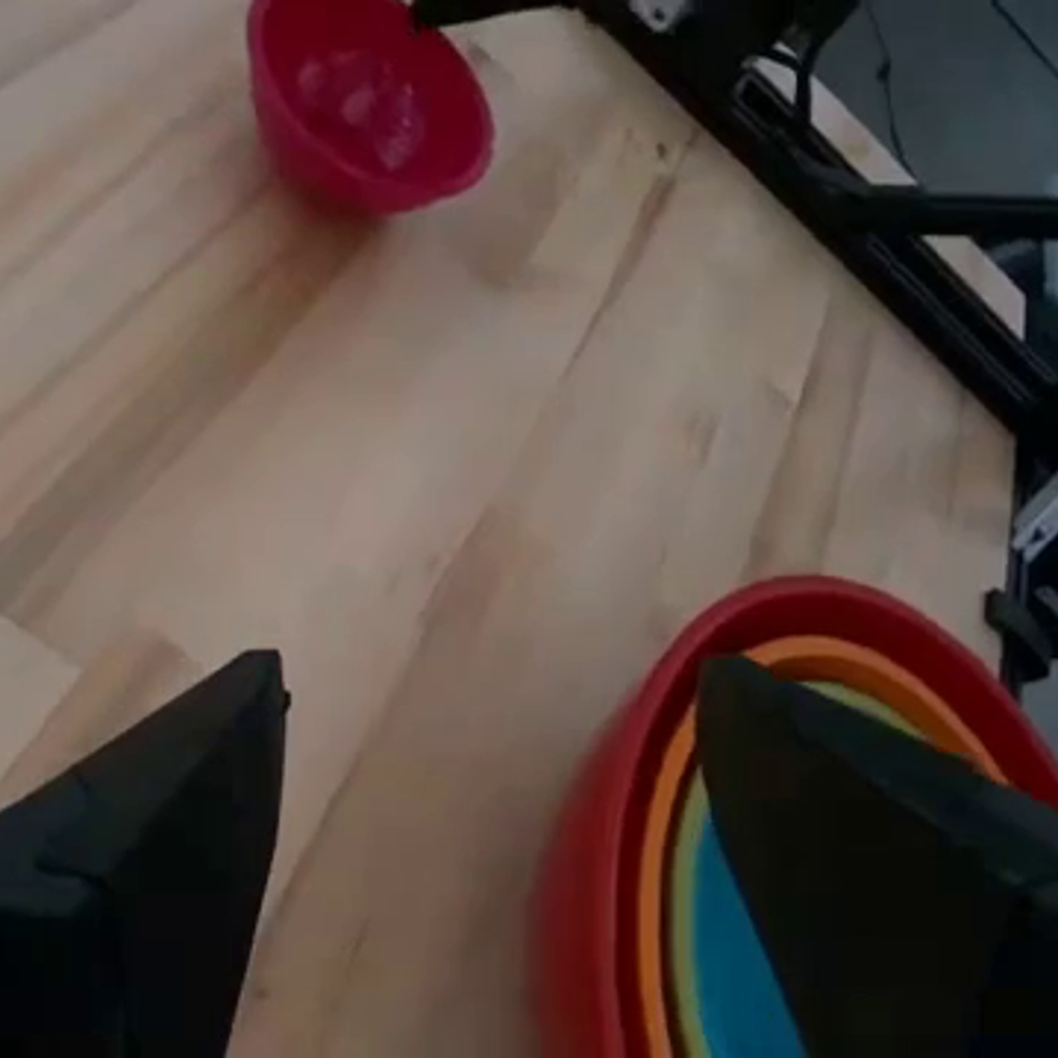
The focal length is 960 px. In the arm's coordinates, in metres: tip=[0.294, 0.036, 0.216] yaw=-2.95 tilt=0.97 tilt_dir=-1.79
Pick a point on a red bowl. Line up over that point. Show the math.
Red bowl: at (365, 86)
Going straight down, the gripper lands at: (89, 924)
Gap right in the picture ≈ 0.051 m
Gap up in the picture ≈ 0.355 m
Picture right, in the arm's axes = (cos(yaw), sin(yaw)) = (cos(-2.95), sin(-2.95)) = (-0.982, -0.190)
Picture up, in the arm's axes = (-sin(yaw), cos(yaw)) = (0.190, -0.982)
Move = gap right × picture right + gap up × picture up = 0.051 × (-0.982, -0.190) + 0.355 × (0.190, -0.982) = (0.017, -0.358) m
Target = tip + move = (0.294, 0.036) + (0.017, -0.358) = (0.311, -0.322) m
Length of the move = √(0.017² + (-0.358)²) = 0.358 m
Lined up already (within 0.02 m)? 0.358 ≥ 0.02, so no
